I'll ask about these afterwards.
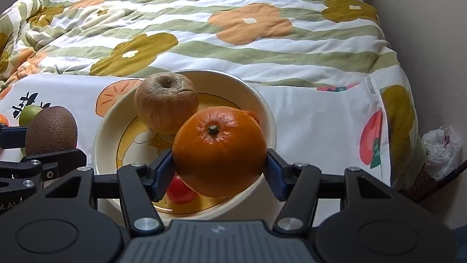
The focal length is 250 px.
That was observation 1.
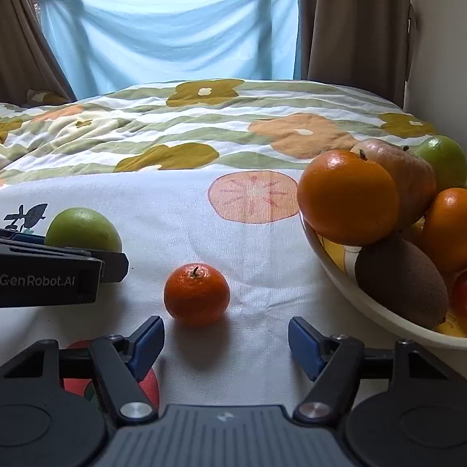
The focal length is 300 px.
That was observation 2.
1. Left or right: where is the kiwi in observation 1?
left
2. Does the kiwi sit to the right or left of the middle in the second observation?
right
